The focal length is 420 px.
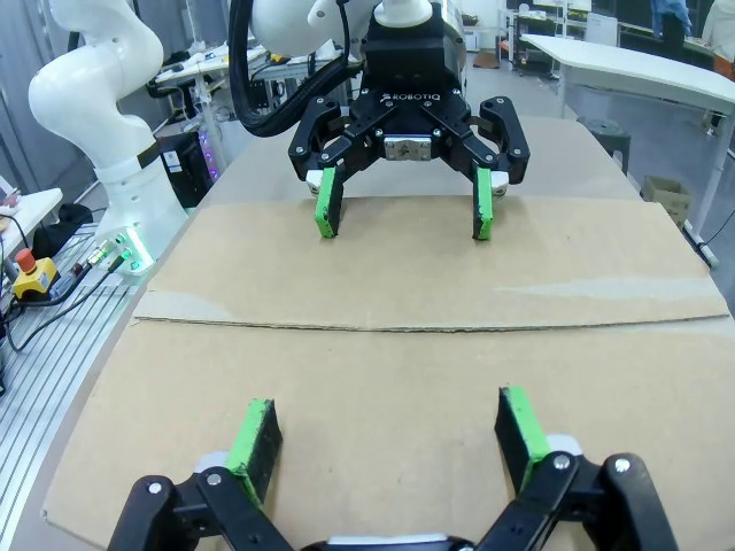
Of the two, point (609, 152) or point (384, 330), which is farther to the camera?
point (609, 152)

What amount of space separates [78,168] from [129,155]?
11.580 feet

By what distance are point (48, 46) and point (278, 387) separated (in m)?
3.970

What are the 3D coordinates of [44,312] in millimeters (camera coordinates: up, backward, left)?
(-51, -607, 606)

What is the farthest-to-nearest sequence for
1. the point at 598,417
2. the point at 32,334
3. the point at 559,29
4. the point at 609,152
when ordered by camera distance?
1. the point at 559,29
2. the point at 609,152
3. the point at 32,334
4. the point at 598,417

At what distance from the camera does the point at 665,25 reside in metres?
3.336

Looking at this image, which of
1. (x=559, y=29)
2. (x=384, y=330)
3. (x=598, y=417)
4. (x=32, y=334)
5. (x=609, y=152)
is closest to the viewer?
(x=598, y=417)

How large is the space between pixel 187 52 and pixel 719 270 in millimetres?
4840

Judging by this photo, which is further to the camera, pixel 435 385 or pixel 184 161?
pixel 184 161

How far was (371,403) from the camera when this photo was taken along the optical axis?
0.156 metres

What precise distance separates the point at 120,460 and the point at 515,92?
412.9cm

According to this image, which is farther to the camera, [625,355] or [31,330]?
[31,330]

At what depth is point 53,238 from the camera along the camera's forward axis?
975 mm

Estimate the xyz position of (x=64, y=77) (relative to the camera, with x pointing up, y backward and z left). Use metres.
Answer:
(0.267, -0.380, 0.389)

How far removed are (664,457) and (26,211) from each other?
1077 mm

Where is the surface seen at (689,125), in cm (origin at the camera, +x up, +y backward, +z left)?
(161.5, -305.2, -324.1)

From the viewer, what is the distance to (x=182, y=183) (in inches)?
75.45

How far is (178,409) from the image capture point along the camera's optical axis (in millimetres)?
158

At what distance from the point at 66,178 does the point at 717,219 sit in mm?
4772

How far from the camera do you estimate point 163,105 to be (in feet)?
12.085

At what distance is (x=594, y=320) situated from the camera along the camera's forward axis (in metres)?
0.174

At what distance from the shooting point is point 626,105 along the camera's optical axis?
3.382 m

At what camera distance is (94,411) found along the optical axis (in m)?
0.157
